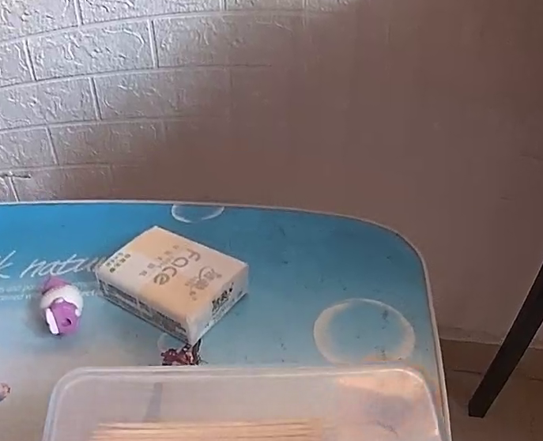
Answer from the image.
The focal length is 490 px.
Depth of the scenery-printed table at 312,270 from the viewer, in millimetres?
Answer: 266
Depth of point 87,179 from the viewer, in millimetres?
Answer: 750
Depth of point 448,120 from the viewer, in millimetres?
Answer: 600
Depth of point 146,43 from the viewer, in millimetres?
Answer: 607
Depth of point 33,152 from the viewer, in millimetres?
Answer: 731
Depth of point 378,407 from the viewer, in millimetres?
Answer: 107
